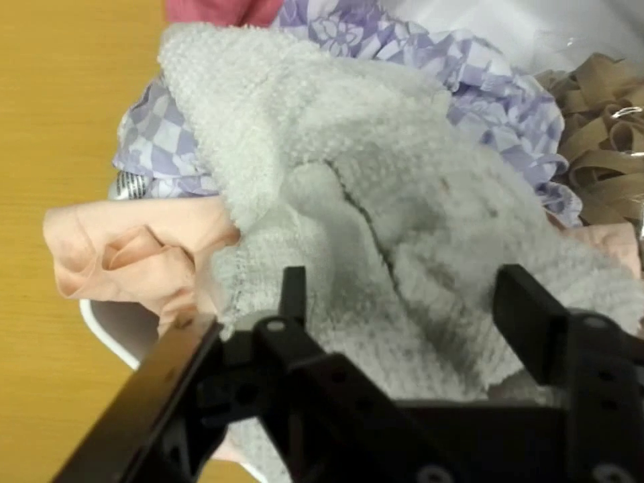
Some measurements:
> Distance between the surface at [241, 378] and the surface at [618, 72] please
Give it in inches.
12.0 inches.
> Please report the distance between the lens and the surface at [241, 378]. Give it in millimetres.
110 millimetres.
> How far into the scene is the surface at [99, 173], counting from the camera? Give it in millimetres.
430 millimetres.
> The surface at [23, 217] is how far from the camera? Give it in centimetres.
44.5 centimetres.
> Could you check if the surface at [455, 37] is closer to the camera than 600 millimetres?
Yes.
